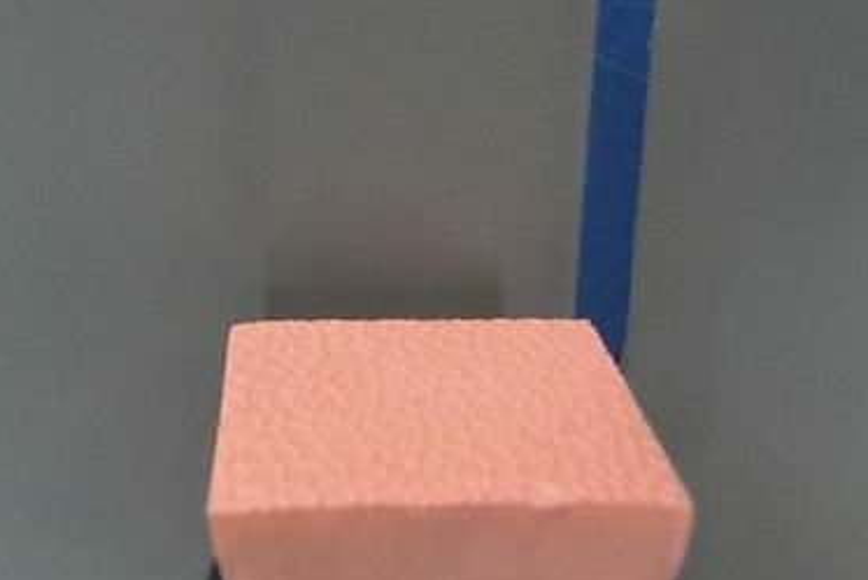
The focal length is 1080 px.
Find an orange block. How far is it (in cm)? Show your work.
Location: (450, 506)
Endpoints: (215, 549), (682, 549)
Size in pixels = 682 − 215 = 467 px
True size ≈ 5.6 cm
Depth = focal length × true size / size in pixels = 1080 × 5.6 / 467 = 13.0 cm
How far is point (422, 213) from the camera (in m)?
0.19
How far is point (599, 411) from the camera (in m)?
0.15
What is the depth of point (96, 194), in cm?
18.8
